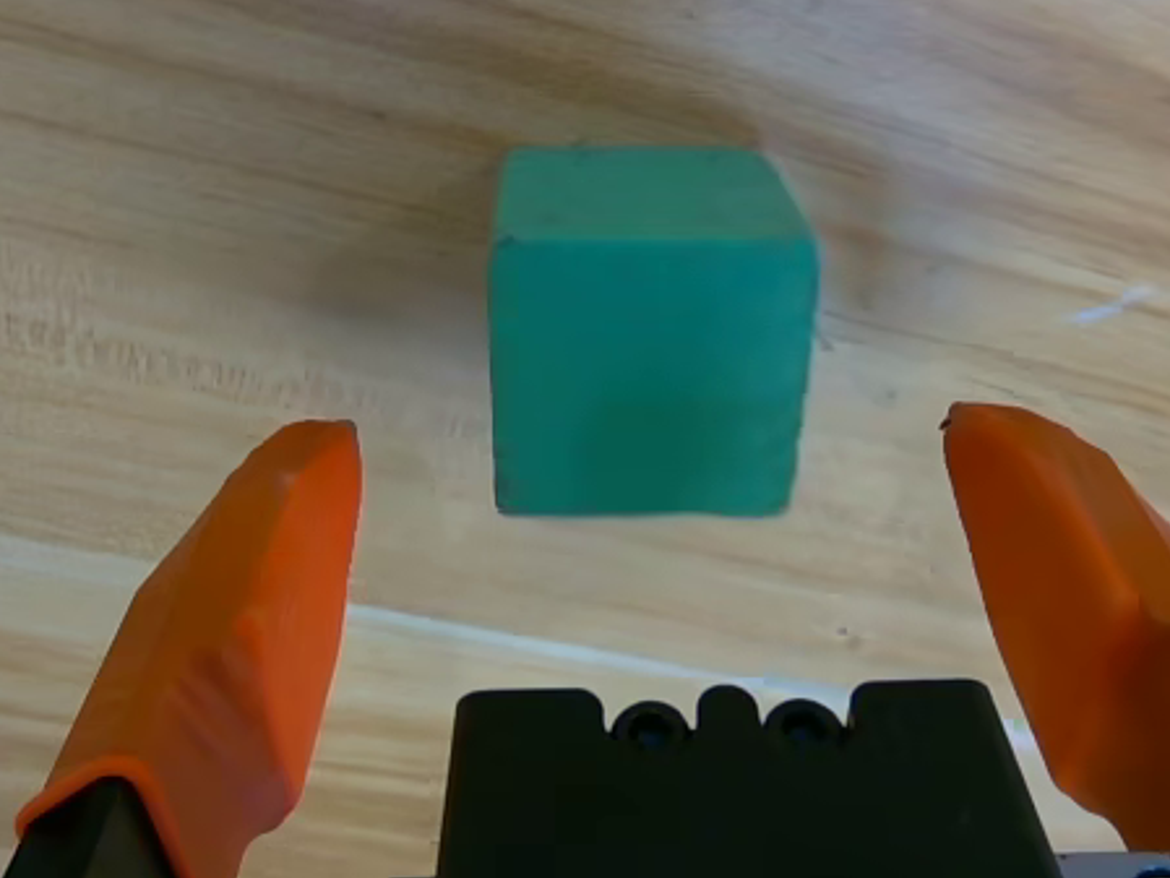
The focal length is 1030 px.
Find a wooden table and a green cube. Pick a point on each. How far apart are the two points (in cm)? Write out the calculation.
Wooden table: pixel (79, 74), depth ~ 14.9 cm
Green cube: pixel (650, 368), depth ~ 12.9 cm
Difference across the image ~ 9.3 cm
Depth difference = 14.9 - 12.9 = 2.0 cm
Straight-line distance = sqrt(difference across the image**2 + depth difference**2) = sqrt(9.3**2 + 2.0**2) = 9.5 cm
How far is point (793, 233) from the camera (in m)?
0.125
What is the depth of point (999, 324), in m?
0.173
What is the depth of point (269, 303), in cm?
16.8
